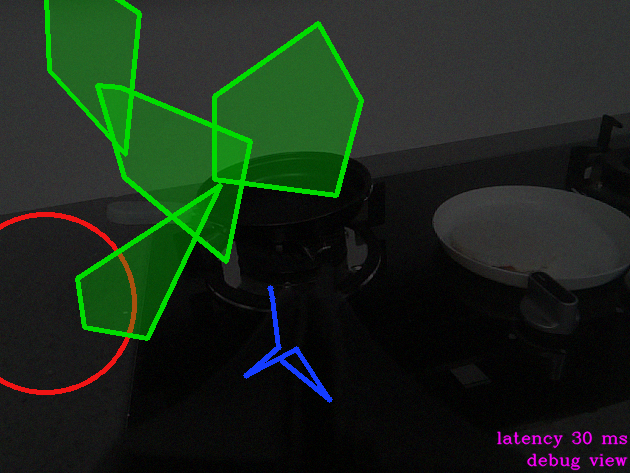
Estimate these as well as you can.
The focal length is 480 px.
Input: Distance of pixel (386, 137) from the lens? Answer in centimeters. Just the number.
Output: 76.9
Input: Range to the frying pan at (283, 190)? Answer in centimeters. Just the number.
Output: 51.7
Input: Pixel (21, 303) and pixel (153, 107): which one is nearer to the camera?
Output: pixel (21, 303)
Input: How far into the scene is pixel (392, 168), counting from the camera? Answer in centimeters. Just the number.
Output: 72.0
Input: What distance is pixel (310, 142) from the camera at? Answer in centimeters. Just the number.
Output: 74.1
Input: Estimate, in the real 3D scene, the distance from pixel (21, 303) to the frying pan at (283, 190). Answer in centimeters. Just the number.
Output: 28.1
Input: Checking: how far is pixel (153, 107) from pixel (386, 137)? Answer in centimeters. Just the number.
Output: 35.2
